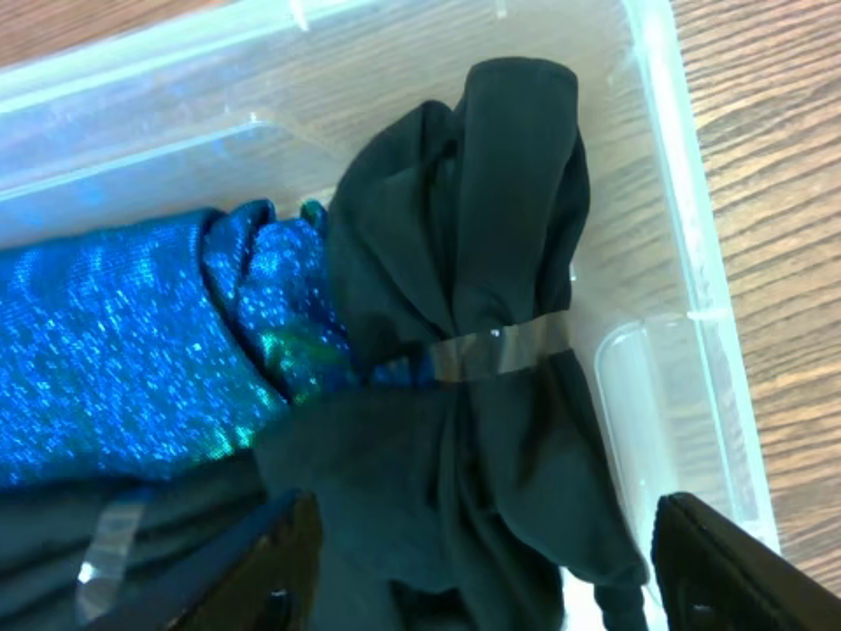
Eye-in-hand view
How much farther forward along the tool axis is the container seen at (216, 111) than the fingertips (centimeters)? Approximately 19.6 cm
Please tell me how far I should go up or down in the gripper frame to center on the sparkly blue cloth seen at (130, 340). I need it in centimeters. Down: 2.2 cm
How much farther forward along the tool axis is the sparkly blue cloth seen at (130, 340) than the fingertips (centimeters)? Approximately 10.8 cm
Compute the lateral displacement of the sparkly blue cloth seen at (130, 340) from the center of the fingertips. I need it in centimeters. Left: 12.8 cm
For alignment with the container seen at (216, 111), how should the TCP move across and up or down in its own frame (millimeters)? Left: 123 mm / up: 48 mm
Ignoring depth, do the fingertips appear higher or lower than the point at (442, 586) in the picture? Higher
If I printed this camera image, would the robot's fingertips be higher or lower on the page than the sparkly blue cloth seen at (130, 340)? Lower
